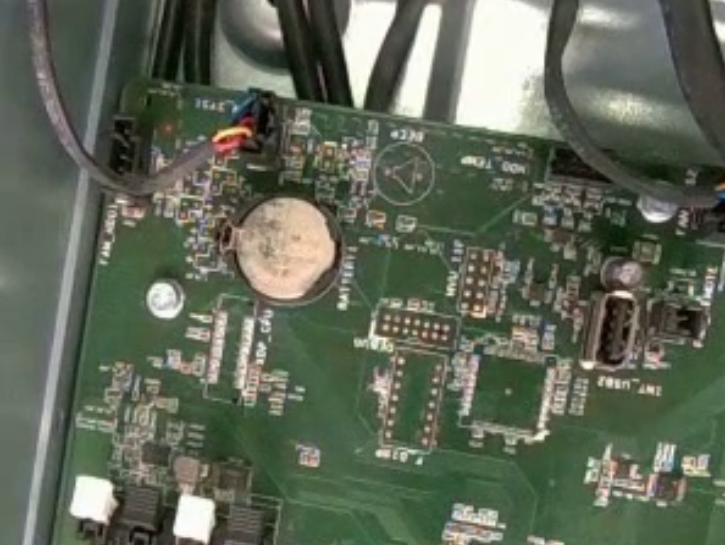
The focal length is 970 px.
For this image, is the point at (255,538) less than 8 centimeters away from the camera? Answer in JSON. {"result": false}
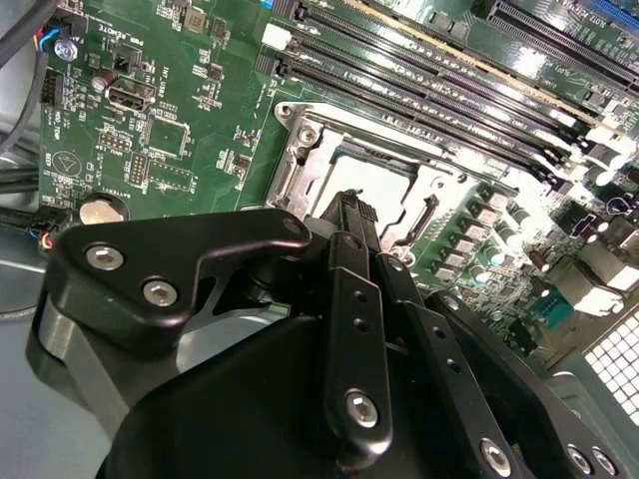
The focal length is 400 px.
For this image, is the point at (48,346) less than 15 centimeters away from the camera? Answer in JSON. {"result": true}
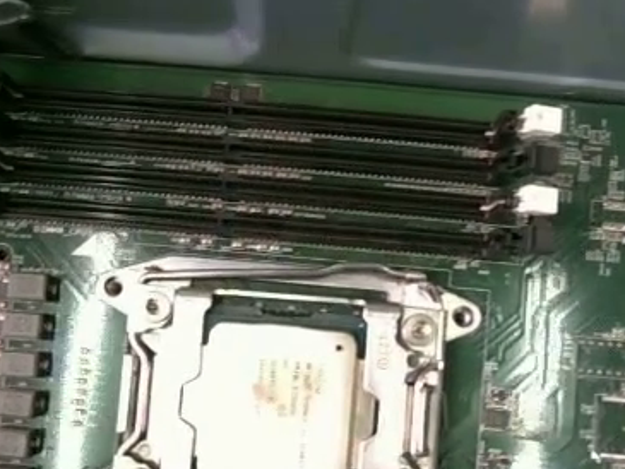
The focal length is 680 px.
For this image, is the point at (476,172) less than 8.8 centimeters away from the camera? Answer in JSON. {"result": false}
